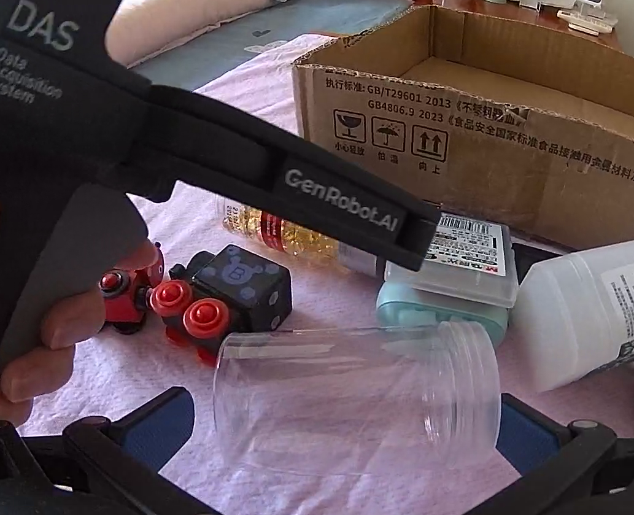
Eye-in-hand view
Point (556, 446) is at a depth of 82 millimeters.
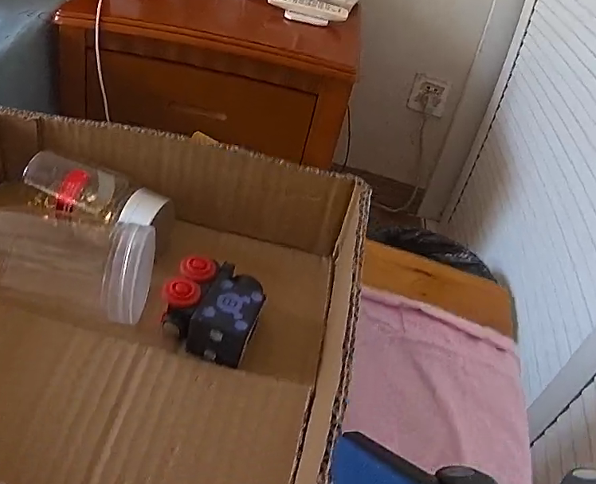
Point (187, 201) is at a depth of 373 millimeters.
